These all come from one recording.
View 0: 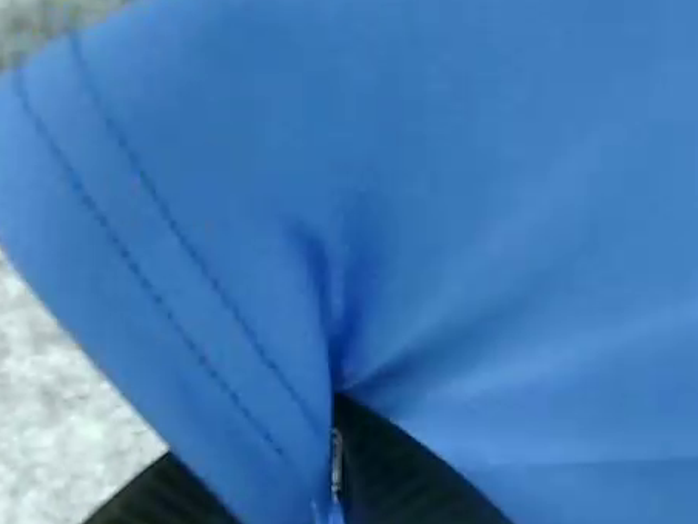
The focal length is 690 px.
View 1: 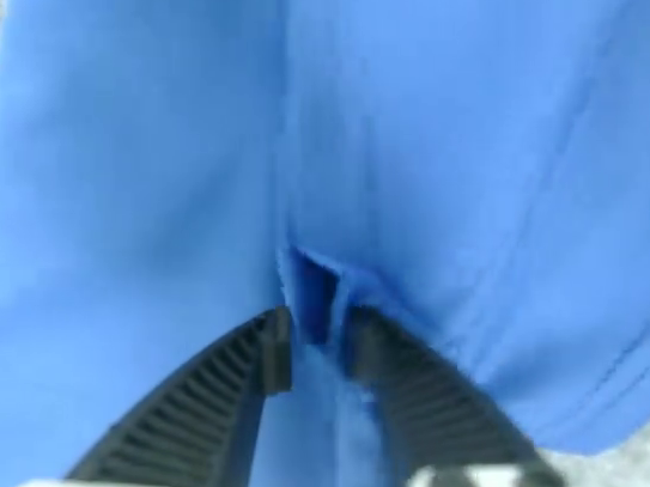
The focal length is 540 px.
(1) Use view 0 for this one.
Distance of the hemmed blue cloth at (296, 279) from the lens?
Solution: About 9.0 cm
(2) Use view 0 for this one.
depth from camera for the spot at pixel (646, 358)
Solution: About 10.8 cm
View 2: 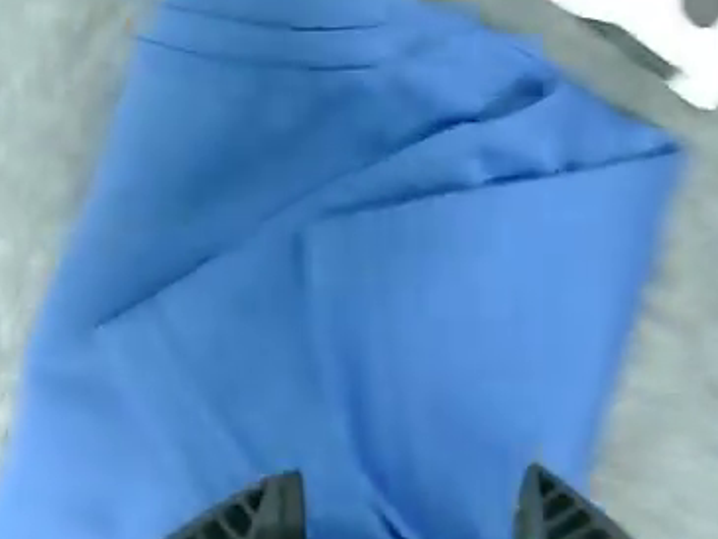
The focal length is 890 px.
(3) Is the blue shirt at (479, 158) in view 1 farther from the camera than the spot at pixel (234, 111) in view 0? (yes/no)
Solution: Yes
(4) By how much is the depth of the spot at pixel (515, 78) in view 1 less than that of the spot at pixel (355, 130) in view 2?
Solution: 8.0 cm
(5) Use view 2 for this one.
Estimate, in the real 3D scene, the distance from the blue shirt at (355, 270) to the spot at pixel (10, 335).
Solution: About 9.3 cm
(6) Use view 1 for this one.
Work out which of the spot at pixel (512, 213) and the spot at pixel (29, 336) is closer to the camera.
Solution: The spot at pixel (512, 213)
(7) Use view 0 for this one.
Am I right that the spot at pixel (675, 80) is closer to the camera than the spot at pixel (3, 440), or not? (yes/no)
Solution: Yes
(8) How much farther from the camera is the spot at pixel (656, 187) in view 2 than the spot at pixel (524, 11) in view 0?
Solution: 11.9 cm
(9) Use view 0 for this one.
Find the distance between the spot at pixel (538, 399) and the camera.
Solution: About 11.1 cm
